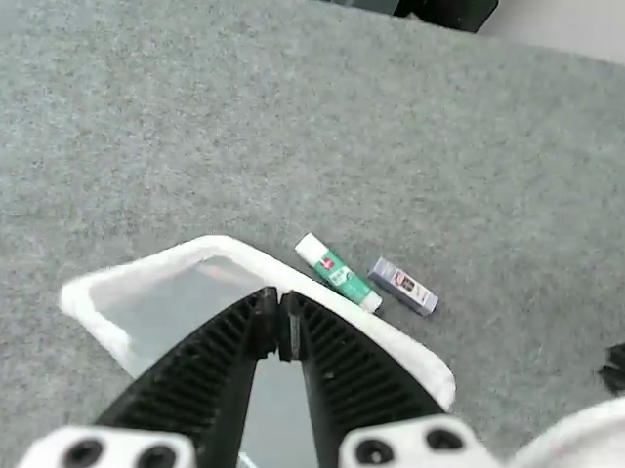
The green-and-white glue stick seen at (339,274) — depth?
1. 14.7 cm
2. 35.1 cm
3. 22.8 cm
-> 2. 35.1 cm
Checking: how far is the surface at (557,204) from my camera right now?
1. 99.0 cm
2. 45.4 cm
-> 2. 45.4 cm
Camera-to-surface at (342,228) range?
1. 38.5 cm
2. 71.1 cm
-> 1. 38.5 cm
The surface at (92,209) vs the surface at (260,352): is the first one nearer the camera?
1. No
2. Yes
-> 1. No
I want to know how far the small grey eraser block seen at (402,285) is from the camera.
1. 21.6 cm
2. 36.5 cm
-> 2. 36.5 cm
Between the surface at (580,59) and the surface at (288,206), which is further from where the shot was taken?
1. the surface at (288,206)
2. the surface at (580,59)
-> 2. the surface at (580,59)
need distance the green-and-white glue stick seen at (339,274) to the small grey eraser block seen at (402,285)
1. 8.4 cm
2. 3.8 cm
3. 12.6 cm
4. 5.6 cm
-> 4. 5.6 cm
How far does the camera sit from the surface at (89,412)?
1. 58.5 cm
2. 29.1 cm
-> 2. 29.1 cm
